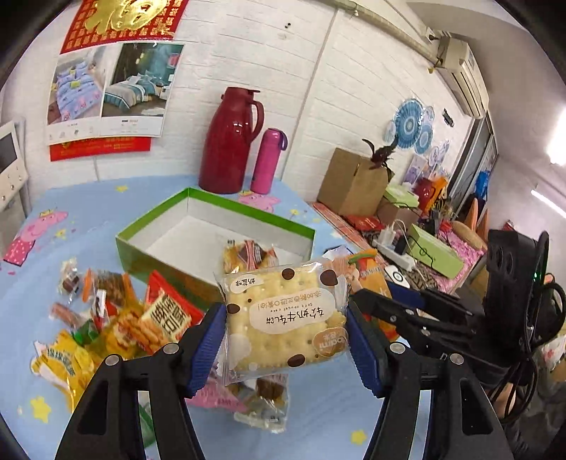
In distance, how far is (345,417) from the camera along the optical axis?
8.77 inches

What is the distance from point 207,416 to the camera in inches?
7.33

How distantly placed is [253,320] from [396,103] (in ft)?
4.016

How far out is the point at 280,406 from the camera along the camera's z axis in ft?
0.722

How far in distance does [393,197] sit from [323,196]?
14.35 inches

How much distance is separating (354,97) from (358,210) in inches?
20.44

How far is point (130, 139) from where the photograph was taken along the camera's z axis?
47.6 cm

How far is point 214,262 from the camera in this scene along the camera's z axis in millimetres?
391

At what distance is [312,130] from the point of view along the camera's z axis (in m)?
0.772

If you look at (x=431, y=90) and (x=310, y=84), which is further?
(x=431, y=90)

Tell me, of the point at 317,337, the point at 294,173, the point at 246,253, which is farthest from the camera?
the point at 294,173

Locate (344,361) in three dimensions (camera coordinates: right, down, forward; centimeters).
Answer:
(9.5, 17.8, 30.1)

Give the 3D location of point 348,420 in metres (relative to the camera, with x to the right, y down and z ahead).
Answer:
(0.088, 0.236, 0.219)

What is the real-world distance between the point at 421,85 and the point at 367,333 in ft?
4.662

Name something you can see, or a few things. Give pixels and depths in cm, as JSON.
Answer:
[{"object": "cracker packet", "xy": [283, 318], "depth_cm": 10.8}]

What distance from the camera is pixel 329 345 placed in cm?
10.1

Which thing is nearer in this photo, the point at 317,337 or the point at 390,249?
the point at 317,337

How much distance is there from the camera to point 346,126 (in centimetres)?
82.6
